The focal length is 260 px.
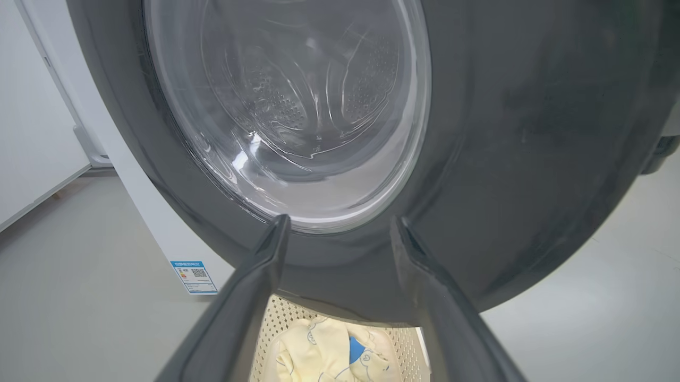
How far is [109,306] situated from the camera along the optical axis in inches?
22.30

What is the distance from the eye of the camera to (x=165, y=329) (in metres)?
0.521

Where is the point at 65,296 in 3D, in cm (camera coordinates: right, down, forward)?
(-64.9, 26.8, 58.8)

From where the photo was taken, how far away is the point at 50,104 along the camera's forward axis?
0.859 m

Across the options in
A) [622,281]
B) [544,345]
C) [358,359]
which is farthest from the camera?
[622,281]

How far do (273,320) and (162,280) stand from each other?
354 mm

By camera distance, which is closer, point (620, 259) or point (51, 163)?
point (620, 259)

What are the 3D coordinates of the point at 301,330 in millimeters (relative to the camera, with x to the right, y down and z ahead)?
(-56, 223, 396)

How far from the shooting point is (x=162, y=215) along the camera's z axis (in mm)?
428

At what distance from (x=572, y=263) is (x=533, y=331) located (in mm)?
253

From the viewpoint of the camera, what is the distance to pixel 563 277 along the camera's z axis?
0.591 m

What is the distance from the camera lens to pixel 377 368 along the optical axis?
1.191ft

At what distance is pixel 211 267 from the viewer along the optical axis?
1.646 ft

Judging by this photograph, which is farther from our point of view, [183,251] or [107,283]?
[107,283]

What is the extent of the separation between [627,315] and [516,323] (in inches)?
9.65

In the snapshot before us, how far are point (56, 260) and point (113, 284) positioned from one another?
245mm

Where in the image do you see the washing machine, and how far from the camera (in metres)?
(138, 197), 0.407 metres

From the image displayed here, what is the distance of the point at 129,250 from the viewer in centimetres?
71.2
